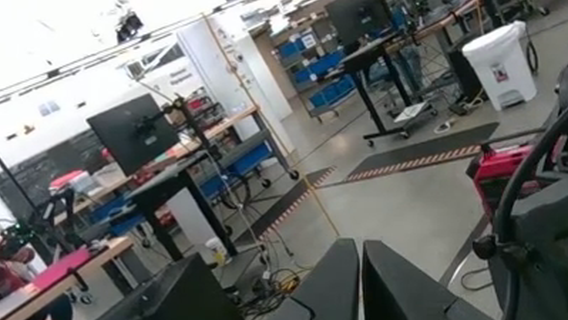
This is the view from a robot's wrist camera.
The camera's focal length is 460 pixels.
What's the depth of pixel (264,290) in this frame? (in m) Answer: 2.97 m.
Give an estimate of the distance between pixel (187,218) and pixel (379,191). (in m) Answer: Roughly 1.53 m in a straight line.
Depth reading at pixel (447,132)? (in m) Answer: About 3.89 m from the camera.
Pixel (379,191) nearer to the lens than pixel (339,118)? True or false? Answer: true
